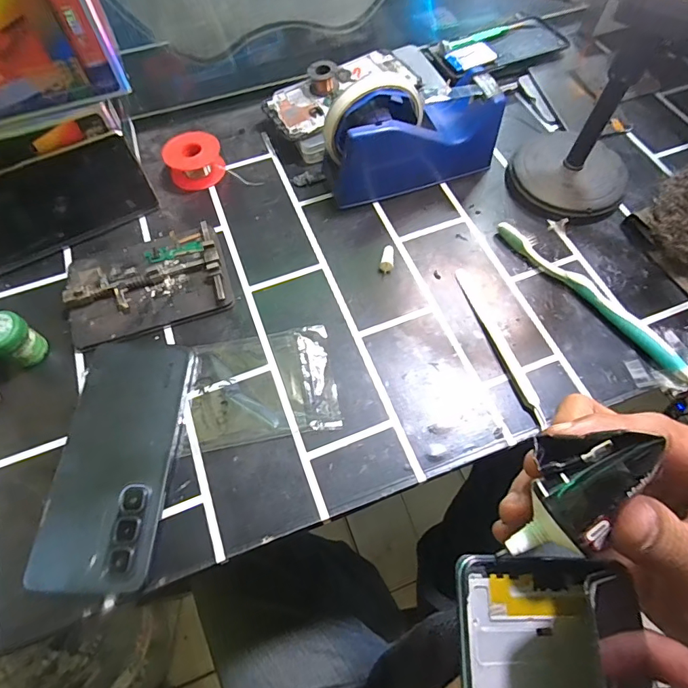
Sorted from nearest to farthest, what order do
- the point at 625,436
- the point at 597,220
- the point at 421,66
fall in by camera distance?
the point at 625,436, the point at 597,220, the point at 421,66

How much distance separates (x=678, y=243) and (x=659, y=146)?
14.6 centimetres

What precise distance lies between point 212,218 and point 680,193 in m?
0.41

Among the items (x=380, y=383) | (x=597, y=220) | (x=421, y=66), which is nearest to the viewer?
(x=380, y=383)

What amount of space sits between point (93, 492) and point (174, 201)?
271 millimetres

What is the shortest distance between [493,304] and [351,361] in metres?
0.13

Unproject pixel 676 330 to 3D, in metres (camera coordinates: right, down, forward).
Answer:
(0.265, -0.011, 0.350)

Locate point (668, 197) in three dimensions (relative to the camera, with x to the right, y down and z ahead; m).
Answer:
(0.270, -0.122, 0.361)

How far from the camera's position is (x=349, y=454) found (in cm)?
31.2

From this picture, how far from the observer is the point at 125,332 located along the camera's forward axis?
34.9cm

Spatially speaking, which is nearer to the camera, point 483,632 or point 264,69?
point 483,632

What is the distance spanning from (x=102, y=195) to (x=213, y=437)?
29.5 centimetres

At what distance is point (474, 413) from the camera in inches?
12.74

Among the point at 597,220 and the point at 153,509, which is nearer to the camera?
the point at 153,509

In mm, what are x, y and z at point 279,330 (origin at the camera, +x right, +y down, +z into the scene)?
(-53, -11, 355)

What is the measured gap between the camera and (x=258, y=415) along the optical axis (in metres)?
0.32

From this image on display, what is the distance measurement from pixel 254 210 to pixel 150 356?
167 mm

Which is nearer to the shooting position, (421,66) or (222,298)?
(222,298)

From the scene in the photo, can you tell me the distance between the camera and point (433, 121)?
38.9 centimetres

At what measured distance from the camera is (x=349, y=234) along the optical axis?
0.40 metres

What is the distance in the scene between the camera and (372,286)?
373 mm

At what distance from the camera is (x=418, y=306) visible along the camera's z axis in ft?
1.20

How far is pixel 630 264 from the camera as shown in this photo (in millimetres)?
379
